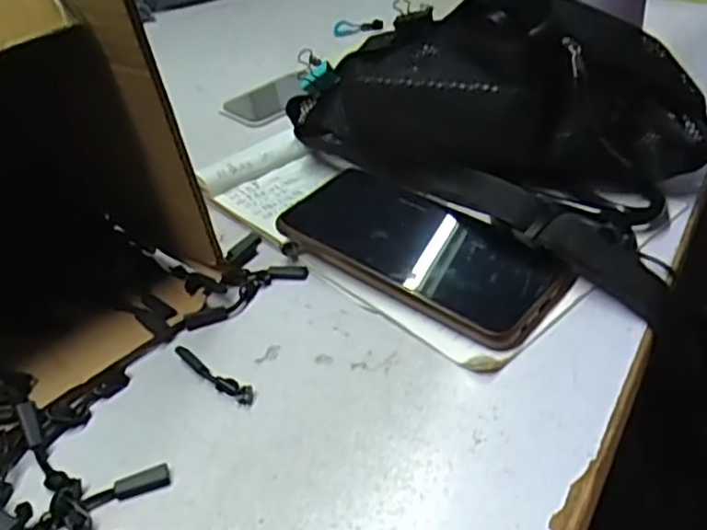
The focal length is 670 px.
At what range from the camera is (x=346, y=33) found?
2.410 feet

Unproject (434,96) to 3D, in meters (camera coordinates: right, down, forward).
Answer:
(0.050, -0.106, 0.421)

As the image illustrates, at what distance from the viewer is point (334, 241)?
1.290 feet

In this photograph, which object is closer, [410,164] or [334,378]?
[334,378]

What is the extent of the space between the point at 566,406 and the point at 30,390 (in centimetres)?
26.6

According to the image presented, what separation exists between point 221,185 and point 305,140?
69 mm

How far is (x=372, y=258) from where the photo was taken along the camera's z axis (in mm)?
377

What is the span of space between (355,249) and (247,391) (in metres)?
0.10

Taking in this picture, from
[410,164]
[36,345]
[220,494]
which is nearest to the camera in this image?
[220,494]

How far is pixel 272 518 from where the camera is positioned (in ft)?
0.91

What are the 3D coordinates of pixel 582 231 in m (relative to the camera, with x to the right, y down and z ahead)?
(0.126, -0.018, 0.369)

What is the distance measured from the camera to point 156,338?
37.0 centimetres

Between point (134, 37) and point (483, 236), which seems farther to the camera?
point (483, 236)

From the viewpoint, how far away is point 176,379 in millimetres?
349

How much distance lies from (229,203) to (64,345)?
0.494 feet

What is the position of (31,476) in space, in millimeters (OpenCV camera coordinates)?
(-148, 97, 310)

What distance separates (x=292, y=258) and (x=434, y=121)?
4.83 inches

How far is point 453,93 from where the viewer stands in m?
0.41

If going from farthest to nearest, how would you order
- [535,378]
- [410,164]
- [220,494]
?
[410,164] > [535,378] > [220,494]

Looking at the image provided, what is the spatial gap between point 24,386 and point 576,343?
281mm

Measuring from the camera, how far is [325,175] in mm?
495

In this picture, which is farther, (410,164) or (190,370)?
(410,164)

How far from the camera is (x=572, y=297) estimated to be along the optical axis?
35.6 centimetres
